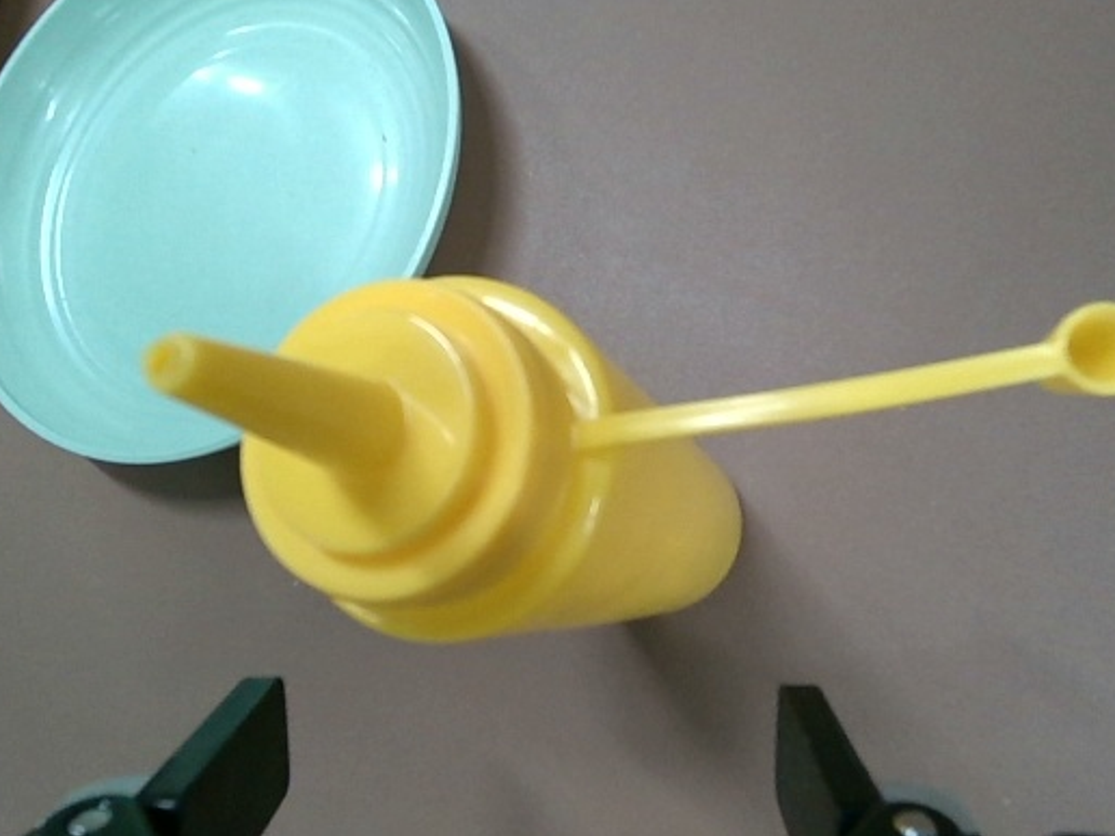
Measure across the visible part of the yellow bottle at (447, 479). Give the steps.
Physical size: about 4.3 cm
Opposite edges: (424, 281), (466, 638)
Apparent size = sqrt((466 - 424)^2 + (638 - 281)^2) = 359 px
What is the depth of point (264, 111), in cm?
29.8
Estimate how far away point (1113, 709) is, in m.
0.195
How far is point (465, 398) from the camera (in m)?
0.089
